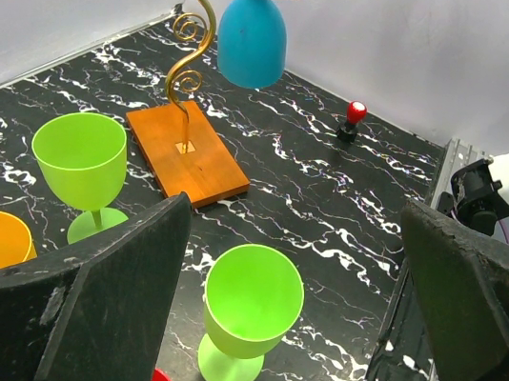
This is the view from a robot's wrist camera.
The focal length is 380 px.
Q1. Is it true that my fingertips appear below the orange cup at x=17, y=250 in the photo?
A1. Nope.

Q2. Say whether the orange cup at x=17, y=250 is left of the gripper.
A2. Yep.

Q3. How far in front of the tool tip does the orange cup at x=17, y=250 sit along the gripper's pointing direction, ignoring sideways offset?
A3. Something like 0.060 m.

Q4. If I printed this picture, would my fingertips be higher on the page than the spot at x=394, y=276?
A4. Yep.

